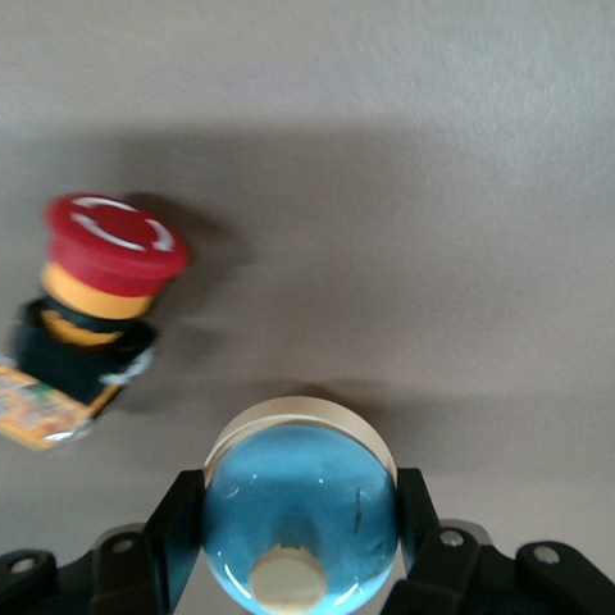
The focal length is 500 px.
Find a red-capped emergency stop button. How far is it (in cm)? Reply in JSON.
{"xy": [114, 246], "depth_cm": 13.3}
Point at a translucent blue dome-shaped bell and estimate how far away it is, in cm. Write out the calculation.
Position in the image: (299, 500)
Opposite edges: (204, 506), (395, 506)
Span in the image = 395 - 204 = 191 px
True span ≈ 5.3 cm
Distance = focal length * true span / span in the image = 500 * 5.3 / 191 = 13.9 cm
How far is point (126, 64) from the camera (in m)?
0.145
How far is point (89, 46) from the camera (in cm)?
14.3
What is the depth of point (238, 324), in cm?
17.0
